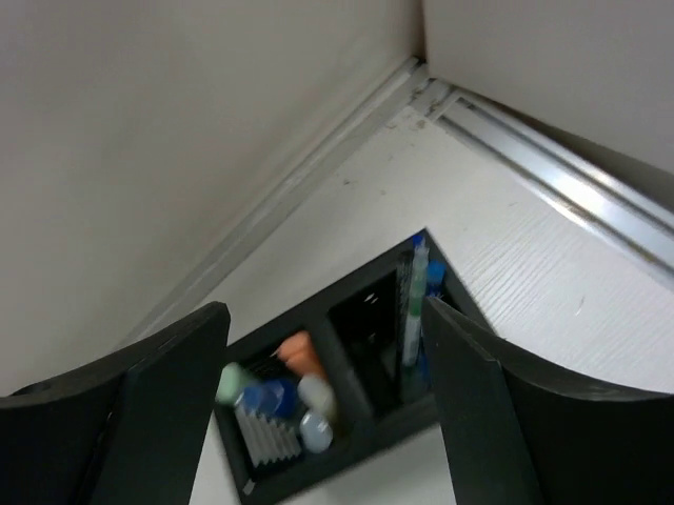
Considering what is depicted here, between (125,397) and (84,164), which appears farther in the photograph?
(84,164)

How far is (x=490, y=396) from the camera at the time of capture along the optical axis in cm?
8.5

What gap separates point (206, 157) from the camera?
40.2cm

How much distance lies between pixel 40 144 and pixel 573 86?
42.0 centimetres

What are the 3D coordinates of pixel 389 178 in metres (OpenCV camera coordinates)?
(0.053, -0.082, 0.444)

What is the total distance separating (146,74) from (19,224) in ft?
0.507

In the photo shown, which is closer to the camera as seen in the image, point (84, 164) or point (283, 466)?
point (283, 466)

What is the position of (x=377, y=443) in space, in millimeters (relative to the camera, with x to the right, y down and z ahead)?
(22, 108, 238)

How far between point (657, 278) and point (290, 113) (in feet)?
1.199

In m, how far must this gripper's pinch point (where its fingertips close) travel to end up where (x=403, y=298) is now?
0.132

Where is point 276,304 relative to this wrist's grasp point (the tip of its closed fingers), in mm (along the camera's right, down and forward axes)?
(-60, 32, 288)

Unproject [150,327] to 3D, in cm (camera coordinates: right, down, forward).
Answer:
(-22.4, 8.6, 49.2)

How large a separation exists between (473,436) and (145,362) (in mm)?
76

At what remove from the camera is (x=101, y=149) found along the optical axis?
0.324 meters

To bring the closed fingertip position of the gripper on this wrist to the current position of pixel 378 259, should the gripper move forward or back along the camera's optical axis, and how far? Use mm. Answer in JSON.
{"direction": "forward", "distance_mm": 127}

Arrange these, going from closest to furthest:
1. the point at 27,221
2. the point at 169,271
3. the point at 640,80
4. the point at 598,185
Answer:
the point at 640,80 → the point at 27,221 → the point at 598,185 → the point at 169,271

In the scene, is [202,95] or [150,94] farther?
[202,95]

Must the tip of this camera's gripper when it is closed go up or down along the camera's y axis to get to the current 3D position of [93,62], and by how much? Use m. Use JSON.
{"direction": "up", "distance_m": 0.149}

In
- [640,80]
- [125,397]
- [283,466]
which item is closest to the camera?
[125,397]

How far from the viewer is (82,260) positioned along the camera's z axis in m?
0.386

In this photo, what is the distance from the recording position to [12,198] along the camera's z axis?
30.3 centimetres

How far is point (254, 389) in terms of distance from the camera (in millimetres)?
249

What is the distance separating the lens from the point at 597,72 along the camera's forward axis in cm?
32.5

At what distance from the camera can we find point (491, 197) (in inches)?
15.70

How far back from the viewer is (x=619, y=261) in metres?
0.344

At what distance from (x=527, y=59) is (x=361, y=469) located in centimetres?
39.0

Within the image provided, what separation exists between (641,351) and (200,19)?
418 mm
